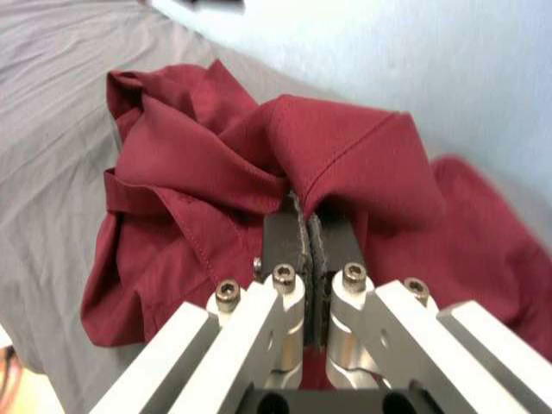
Query: In this photo, does the point at (90, 366) lie less than 10 cm from the point the shot was taken from?
[1] No
[2] Yes
Result: 1
Query: I need to know which is nearer the camera, the point at (303, 47) or the point at (542, 116).
[1] the point at (303, 47)
[2] the point at (542, 116)
Result: 2
Query: i need the depth for the point at (390, 78)
[1] 55.5 cm
[2] 96.5 cm
[3] 291.4 cm
[4] 167.7 cm
Result: 1
Query: What's the straight distance from the point at (90, 366) over to the point at (334, 60)?
[1] 18.7 cm
[2] 27.2 cm
[3] 39.5 cm
[4] 57.5 cm
Result: 4
Query: Please verify whether the lens is less than 86 cm from the point at (507, 59).
[1] No
[2] Yes
Result: 2
Query: The point at (334, 60) — depth?
[1] 21.0 cm
[2] 35.5 cm
[3] 12.4 cm
[4] 60.0 cm
Result: 4
Query: Distance of the point at (36, 270) from the lens?
[1] 30.7 cm
[2] 82.5 cm
[3] 50.3 cm
[4] 18.7 cm
Result: 1
